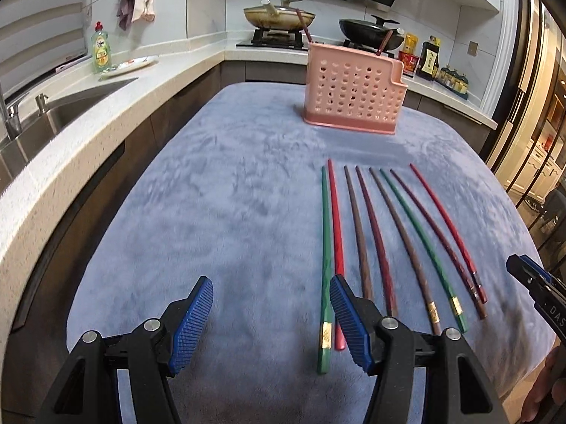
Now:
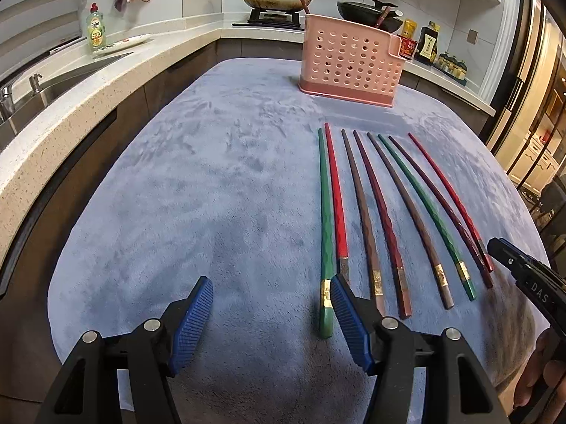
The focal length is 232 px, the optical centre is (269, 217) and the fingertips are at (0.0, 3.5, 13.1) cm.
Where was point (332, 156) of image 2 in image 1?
[334, 195]
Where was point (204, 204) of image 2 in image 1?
[213, 250]
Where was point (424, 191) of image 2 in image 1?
[422, 227]
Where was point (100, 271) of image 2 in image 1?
[118, 311]
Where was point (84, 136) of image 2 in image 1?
[93, 172]
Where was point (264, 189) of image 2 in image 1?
[269, 235]
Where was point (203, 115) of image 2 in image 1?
[209, 151]
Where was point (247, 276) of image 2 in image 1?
[254, 321]
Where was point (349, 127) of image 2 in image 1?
[351, 163]
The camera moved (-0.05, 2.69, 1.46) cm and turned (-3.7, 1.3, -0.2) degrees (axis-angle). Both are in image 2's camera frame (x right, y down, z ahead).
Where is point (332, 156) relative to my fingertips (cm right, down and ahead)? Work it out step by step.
Same point in image 1: (334, 195)
Lens distortion: too large to triangulate
Depth by eye ≈ 23.8 cm
Right of the camera ≈ 6.8 cm
Down from the camera ≈ -6.6 cm
From the fingertips = (right, down, depth) - fingertips = (6.8, -6.6, 23.8) - (0.0, 3.5, 13.1) = (6.8, -10.1, 10.7) cm
Would closing now pinch that exact spot? no
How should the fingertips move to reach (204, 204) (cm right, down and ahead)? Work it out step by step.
Same point in image 1: (213, 250)
Lens distortion: small
With the camera's turn undone = (213, 250) rotated by (3.7, -1.3, 0.2) degrees = (208, 235)
Parallax in y = 235 - 204 = 31 px
Pixels from centre = 235 - 217 = 18 px
Depth = (focal length · move down - pixels from centre · move ahead) / parallax = (232 · 2.69 - 18 · 1.46) / 31 = (624.08 - 26.28) / 31 = 597.8 / 31 = 19.3 cm
Right of the camera ≈ -5.6 cm
Down from the camera ≈ -1.1 cm
From the fingertips = (right, down, depth) - fingertips = (-5.6, -1.1, 19.3) - (0.0, 3.5, 13.1) = (-5.6, -4.6, 6.2) cm
Would closing now pinch that exact spot? no
